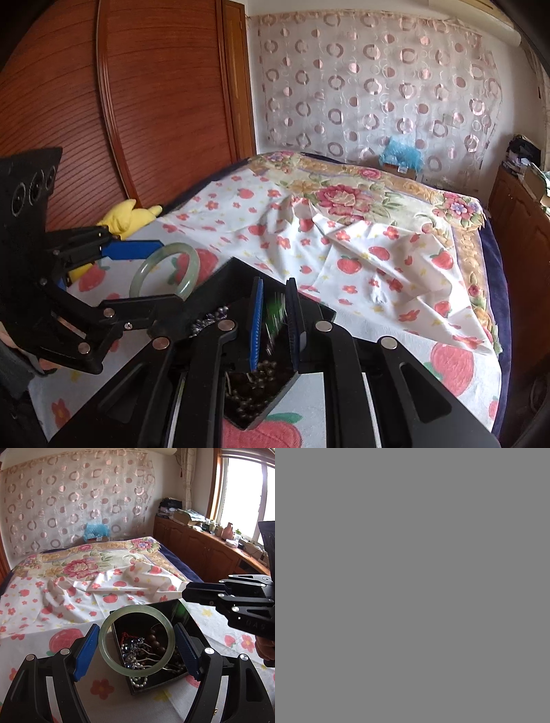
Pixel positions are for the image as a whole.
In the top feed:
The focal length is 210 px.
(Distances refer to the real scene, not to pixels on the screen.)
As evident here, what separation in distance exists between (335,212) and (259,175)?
454 millimetres

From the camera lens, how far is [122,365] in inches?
6.73

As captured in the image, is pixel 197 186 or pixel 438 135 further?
pixel 438 135

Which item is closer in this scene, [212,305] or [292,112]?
[212,305]

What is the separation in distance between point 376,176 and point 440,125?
3.152 ft

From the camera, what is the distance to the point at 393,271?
0.558 m

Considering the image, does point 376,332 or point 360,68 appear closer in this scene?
point 376,332

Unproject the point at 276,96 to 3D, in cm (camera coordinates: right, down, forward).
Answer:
(2.3, -133.0, 177.9)

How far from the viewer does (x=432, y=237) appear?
0.554m

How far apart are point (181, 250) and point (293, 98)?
202.6 centimetres

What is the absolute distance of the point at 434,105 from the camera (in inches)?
43.19

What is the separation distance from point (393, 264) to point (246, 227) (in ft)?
1.757

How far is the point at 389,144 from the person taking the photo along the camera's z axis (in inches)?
60.28

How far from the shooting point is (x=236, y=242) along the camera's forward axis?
2.086 feet

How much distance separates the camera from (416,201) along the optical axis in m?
0.879

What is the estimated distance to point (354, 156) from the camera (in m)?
1.774

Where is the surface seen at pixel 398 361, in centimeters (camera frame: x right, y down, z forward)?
(4.3, 4.5, 5.4)
